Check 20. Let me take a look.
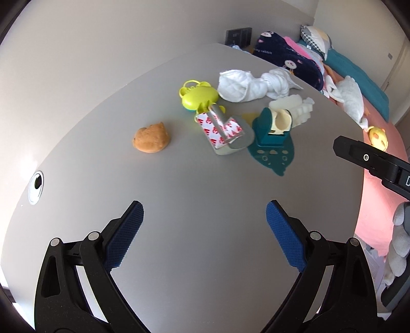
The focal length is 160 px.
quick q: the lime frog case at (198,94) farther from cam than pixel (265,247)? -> yes
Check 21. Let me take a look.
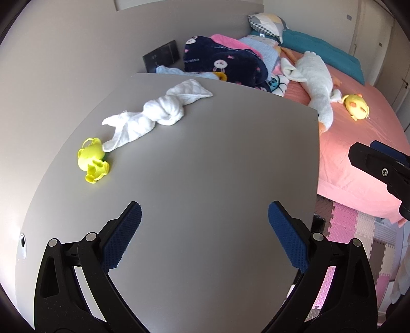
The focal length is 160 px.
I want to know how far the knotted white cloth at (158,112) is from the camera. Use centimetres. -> 21.8 centimeters
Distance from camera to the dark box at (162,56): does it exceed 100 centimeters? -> no
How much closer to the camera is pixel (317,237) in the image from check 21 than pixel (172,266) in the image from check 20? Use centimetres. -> 7.4 centimeters
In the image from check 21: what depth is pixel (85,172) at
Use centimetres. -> 21.6 centimeters
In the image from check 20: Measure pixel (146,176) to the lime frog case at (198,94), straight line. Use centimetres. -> 13.0 centimeters
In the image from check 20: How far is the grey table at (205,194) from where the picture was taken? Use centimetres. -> 17.4 centimeters
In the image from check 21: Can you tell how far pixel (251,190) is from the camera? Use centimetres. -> 18.6 centimeters
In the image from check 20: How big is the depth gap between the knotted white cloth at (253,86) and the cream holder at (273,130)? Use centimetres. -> 3.6 centimeters
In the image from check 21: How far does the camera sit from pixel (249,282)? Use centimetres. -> 12.9 centimeters
